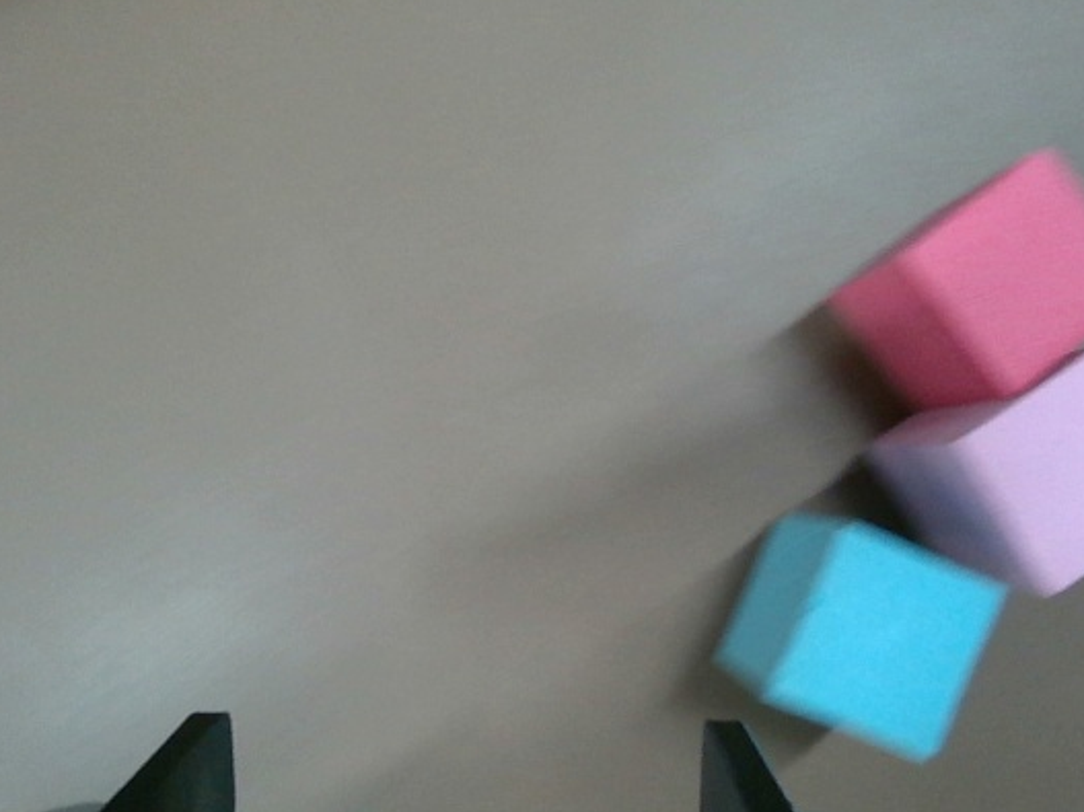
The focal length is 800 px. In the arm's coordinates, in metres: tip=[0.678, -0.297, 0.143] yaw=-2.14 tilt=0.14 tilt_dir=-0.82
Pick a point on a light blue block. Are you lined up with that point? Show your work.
Light blue block: at (856, 634)
Where the gripper would land: (480, 635)
Offset right in the image: about 0.124 m
Offset up in the image: about 0.007 m
Image right, in the arm's axes = (cos(yaw), sin(yaw)) = (cos(-2.14), sin(-2.14)) = (-0.539, -0.842)
Image up, in the arm's axes = (-sin(yaw), cos(yaw)) = (0.842, -0.539)
Move = offset right * image right + offset up * image up = 0.124 * (-0.539, -0.842) + 0.007 * (0.842, -0.539) = (-0.061, -0.108) m
Target = tip + move = (0.678, -0.297) + (-0.061, -0.108) = (0.617, -0.405) m
Distance to move = sqrt((-0.061)^2 + (-0.108)^2) = 0.124 m
Lined up (within 0.02 m)? 0.124 >= 0.02, so no
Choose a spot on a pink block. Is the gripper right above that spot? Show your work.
Pink block: at (1021, 270)
Where the gripper would land: (480, 635)
Offset right in the image: about 0.182 m
Offset up in the image: about 0.126 m
Image right, in the arm's axes = (cos(yaw), sin(yaw)) = (cos(-2.14), sin(-2.14)) = (-0.539, -0.842)
Image up, in the arm's axes = (-sin(yaw), cos(yaw)) = (0.842, -0.539)
Move = offset right * image right + offset up * image up = 0.182 * (-0.539, -0.842) + 0.126 * (0.842, -0.539) = (0.008, -0.221) m
Target = tip + move = (0.678, -0.297) + (0.008, -0.221) = (0.686, -0.518) m
Distance to move = sqrt(0.008^2 + (-0.221)^2) = 0.221 m
Lined up (within 0.02 m)? 0.221 >= 0.02, so no
